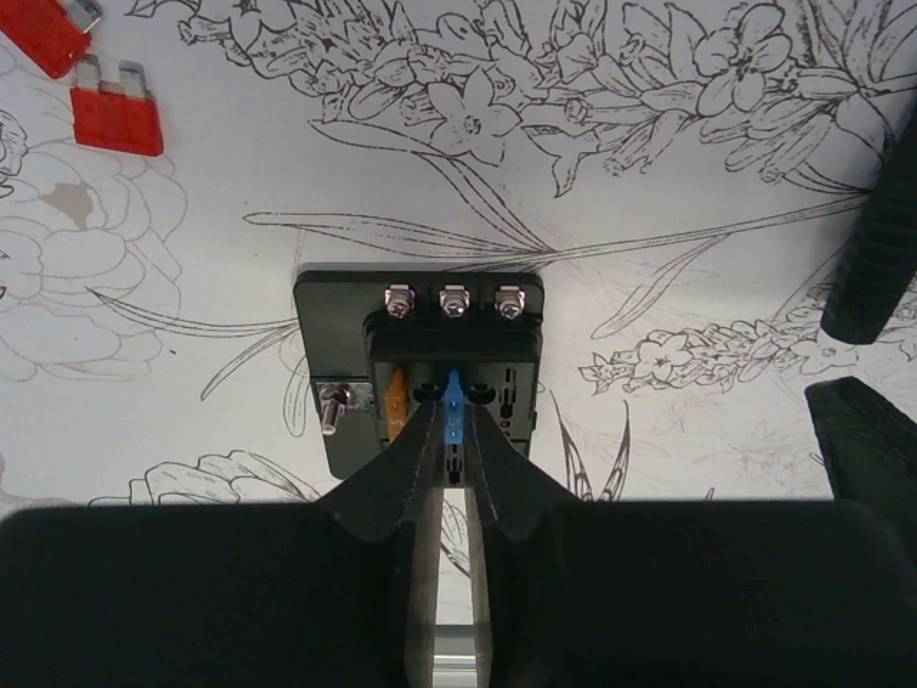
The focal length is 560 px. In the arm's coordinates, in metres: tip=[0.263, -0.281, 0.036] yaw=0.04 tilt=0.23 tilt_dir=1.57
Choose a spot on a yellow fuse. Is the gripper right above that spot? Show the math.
Yellow fuse: at (396, 397)
Going straight down, the gripper lands at: (436, 400)
Offset right in the picture ≈ -0.011 m
Offset up in the picture ≈ -0.001 m
Picture right, in the arm's axes = (cos(yaw), sin(yaw)) = (cos(0.04), sin(0.04)) = (0.999, 0.040)
Picture up, in the arm's axes = (-sin(yaw), cos(yaw)) = (-0.040, 0.999)
Move = offset right × picture right + offset up × picture up = -0.011 × (0.999, 0.040) + (-0.001) × (-0.040, 0.999) = (-0.011, -0.001) m
Target = tip + move = (0.263, -0.281) + (-0.011, -0.001) = (0.252, -0.282) m
Length of the move = √((-0.011)² + (-0.001)²) = 0.011 m
Lined up (within 0.02 m)? 0.011 < 0.02, so yes
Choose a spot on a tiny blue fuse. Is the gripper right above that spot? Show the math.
Tiny blue fuse: at (453, 400)
Going straight down, the gripper lands at: (436, 400)
Offset right in the picture ≈ 0.005 m
Offset up in the picture ≈ 0.002 m
Picture right, in the arm's axes = (cos(yaw), sin(yaw)) = (cos(0.04), sin(0.04)) = (0.999, 0.040)
Picture up, in the arm's axes = (-sin(yaw), cos(yaw)) = (-0.040, 0.999)
Move = offset right × picture right + offset up × picture up = 0.005 × (0.999, 0.040) + 0.002 × (-0.040, 0.999) = (0.005, 0.002) m
Target = tip + move = (0.263, -0.281) + (0.005, 0.002) = (0.268, -0.279) m
Length of the move = √(0.005² + 0.002²) = 0.005 m
Lined up (within 0.02 m)? 0.005 < 0.02, so yes
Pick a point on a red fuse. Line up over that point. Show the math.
Red fuse: at (112, 121)
Going straight down, the gripper lands at: (436, 400)
Offset right in the picture ≈ -0.075 m
Offset up in the picture ≈ 0.068 m
Picture right, in the arm's axes = (cos(yaw), sin(yaw)) = (cos(0.04), sin(0.04)) = (0.999, 0.040)
Picture up, in the arm's axes = (-sin(yaw), cos(yaw)) = (-0.040, 0.999)
Move = offset right × picture right + offset up × picture up = -0.075 × (0.999, 0.040) + 0.068 × (-0.040, 0.999) = (-0.078, 0.065) m
Target = tip + move = (0.263, -0.281) + (-0.078, 0.065) = (0.185, -0.216) m
Length of the move = √((-0.078)² + 0.065²) = 0.102 m
Lined up to begin with (within 0.02 m)? 0.102 ≥ 0.02, so no
